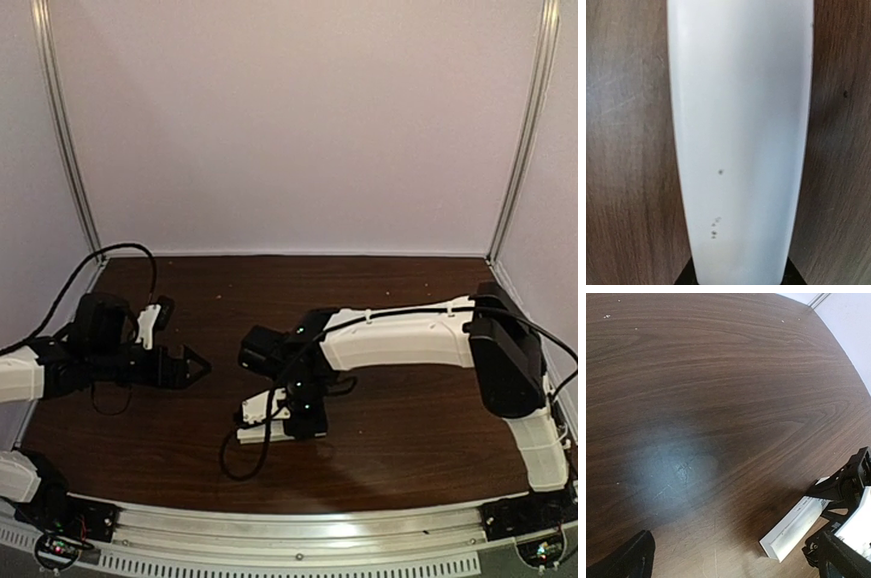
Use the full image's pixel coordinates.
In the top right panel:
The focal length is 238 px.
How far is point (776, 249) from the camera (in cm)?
6.3
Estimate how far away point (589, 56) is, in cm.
6.2
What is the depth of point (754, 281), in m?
0.066
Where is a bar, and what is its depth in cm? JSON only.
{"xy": [738, 134], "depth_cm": 5.2}
